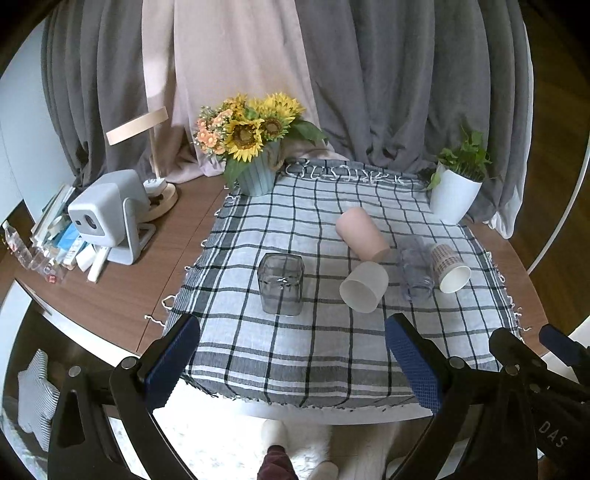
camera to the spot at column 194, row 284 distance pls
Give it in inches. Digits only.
15.5
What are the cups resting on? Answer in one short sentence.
The cups are on a checked cloth.
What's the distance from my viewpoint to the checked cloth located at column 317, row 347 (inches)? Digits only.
12.2
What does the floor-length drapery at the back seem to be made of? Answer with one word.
Fabric
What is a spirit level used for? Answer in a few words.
Checking if a surface is level
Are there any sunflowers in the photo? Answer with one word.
Yes
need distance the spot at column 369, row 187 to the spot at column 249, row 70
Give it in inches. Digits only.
19.2
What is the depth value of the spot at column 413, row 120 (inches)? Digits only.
18.1
